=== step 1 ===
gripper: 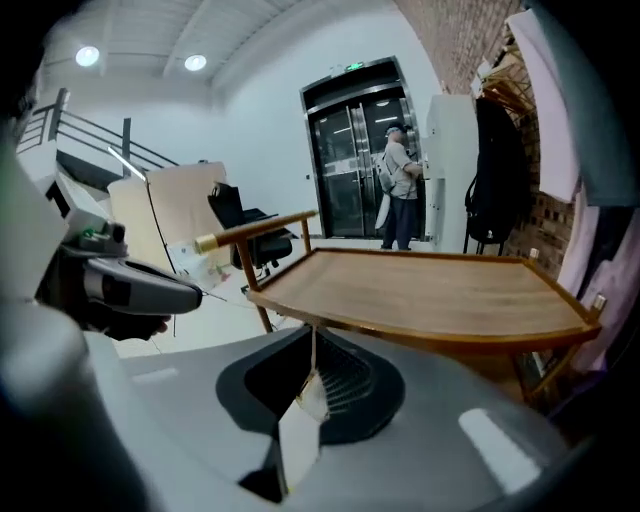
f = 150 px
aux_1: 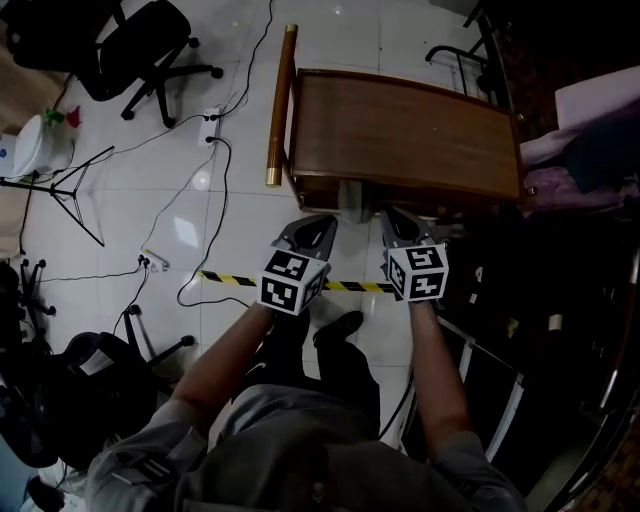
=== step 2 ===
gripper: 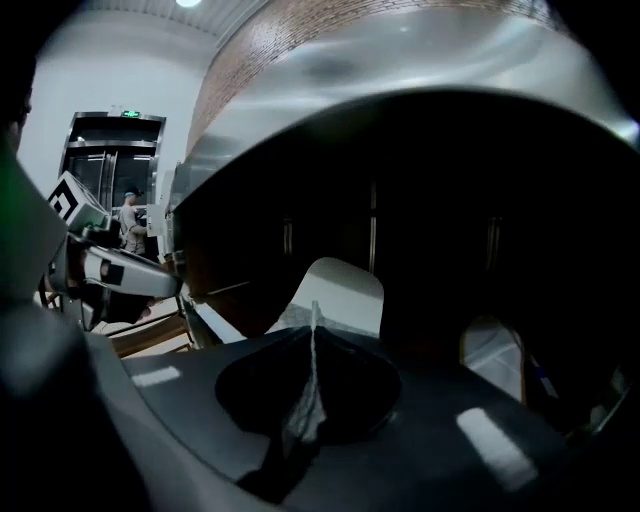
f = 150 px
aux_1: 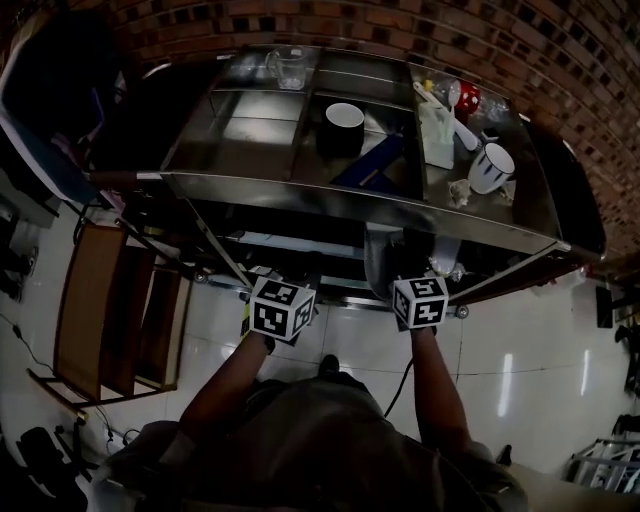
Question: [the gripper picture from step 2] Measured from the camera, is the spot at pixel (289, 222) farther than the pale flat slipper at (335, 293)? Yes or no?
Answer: yes

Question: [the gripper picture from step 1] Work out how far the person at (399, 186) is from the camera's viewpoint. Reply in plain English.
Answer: The camera is 4.6 feet from the person at (399, 186).

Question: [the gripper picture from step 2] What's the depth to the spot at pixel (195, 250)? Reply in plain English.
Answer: 1.1 feet or so.

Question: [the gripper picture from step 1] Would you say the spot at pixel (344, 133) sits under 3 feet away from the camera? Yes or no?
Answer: no

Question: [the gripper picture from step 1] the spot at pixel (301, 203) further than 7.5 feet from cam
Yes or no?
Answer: yes

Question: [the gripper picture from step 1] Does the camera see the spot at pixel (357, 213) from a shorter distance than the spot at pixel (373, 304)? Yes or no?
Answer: no

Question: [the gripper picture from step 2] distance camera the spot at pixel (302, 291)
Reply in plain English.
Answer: Its depth is about 0.6 feet.

